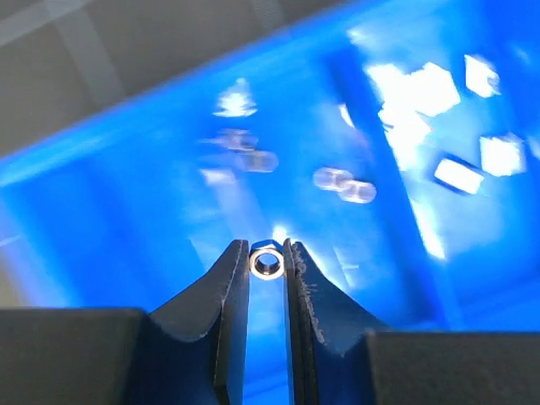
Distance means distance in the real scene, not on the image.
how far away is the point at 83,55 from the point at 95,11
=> Straight line: 1.0 inches.
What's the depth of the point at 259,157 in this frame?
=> It's about 9.7 inches away.
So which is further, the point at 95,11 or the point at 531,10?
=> The point at 95,11.
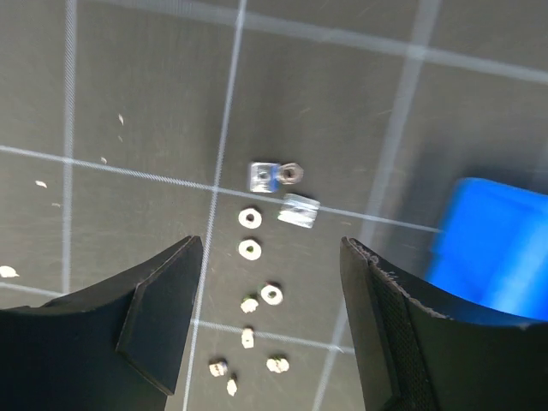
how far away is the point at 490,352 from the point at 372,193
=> Straight line: 7.1 inches.
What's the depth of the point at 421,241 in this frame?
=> It's about 9.2 inches away.
